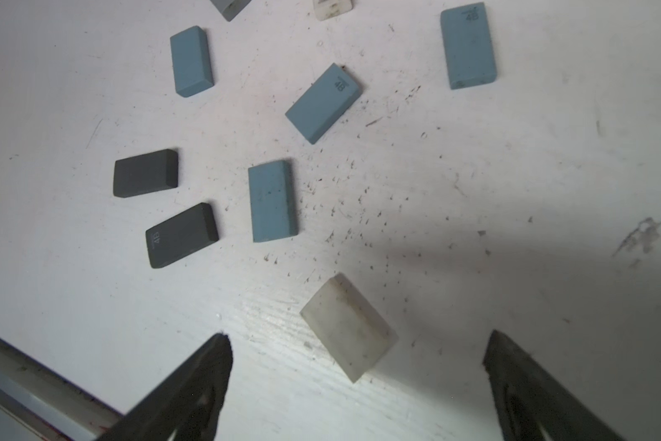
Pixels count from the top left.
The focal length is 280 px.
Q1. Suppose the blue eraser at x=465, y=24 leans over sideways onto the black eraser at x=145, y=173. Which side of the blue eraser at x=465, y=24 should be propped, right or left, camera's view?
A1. Left.

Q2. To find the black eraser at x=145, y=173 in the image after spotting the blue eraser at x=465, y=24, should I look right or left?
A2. Left.

